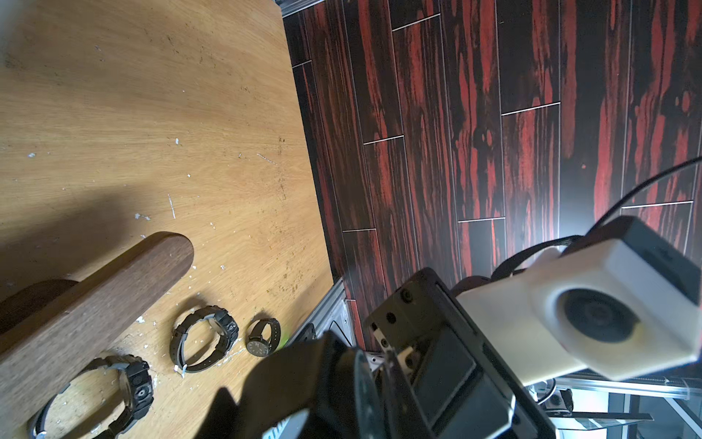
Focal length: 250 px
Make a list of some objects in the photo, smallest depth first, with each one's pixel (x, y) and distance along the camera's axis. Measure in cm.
1. black wristwatch: [136, 387]; 24.2 cm
2. black wristwatch: [227, 329]; 34.6 cm
3. black wristwatch: [256, 345]; 42.4 cm

